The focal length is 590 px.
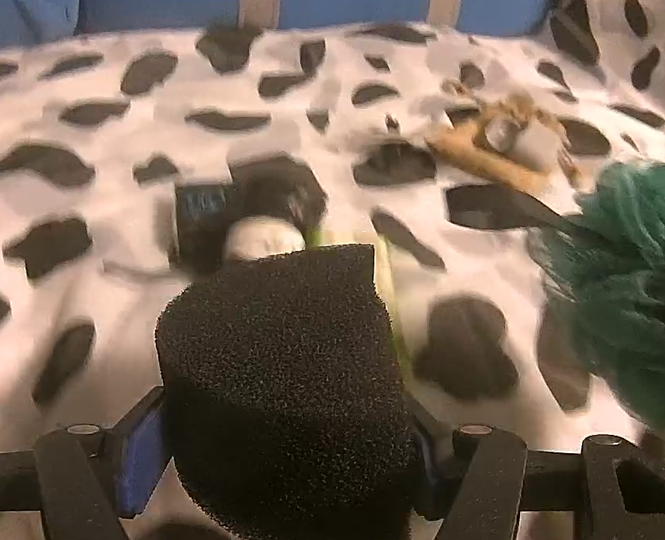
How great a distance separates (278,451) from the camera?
11.2 cm

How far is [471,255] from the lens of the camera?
0.394 meters

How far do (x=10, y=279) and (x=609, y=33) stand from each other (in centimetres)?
70.7

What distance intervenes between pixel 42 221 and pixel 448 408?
0.930ft

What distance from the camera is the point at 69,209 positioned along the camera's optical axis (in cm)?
37.2

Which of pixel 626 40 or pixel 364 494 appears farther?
pixel 626 40

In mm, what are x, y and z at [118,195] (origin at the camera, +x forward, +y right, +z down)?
(391, -149, -52)

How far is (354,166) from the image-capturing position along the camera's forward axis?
1.497 feet

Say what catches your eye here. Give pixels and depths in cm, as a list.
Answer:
- sponge (287, 396): 11.4 cm

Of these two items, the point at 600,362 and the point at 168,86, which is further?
the point at 168,86

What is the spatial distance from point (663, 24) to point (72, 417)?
74.5cm

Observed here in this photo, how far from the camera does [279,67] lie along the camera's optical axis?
0.564 metres

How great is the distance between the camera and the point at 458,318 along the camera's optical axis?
344 millimetres

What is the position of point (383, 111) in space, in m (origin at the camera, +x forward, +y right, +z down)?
(0.526, 0.048, -0.145)

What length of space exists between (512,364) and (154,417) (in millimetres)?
253

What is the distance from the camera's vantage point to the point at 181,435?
0.120m

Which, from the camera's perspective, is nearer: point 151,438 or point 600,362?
point 151,438

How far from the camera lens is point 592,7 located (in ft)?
2.127
